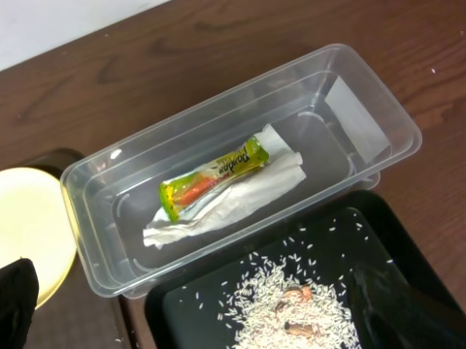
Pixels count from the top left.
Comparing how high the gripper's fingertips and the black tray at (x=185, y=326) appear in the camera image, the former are higher.
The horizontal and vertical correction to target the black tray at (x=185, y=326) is 4 millimetres left and 221 millimetres down.
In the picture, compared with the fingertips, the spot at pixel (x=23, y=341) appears lower.
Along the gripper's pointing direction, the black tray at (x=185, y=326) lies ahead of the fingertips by 168 millimetres.
